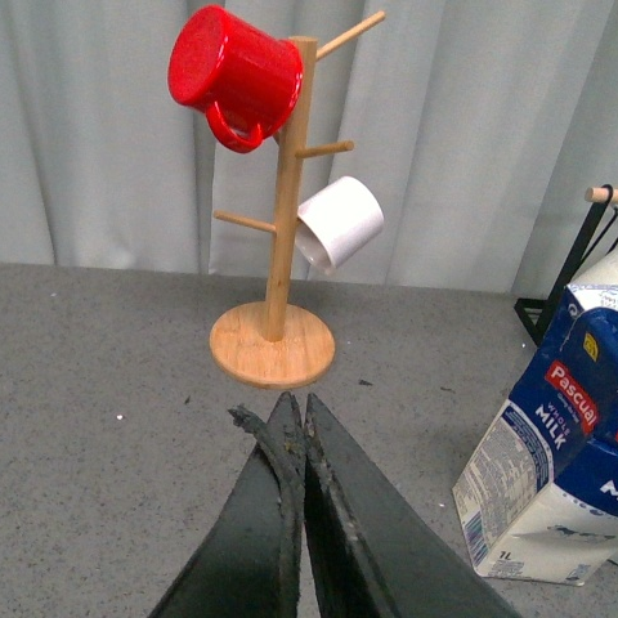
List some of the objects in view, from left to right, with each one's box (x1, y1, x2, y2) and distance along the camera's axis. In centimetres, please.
red mug: [169, 5, 303, 153], 33.9 cm
wooden mug rack: [210, 12, 385, 389], 53.2 cm
white mug: [295, 176, 384, 274], 45.6 cm

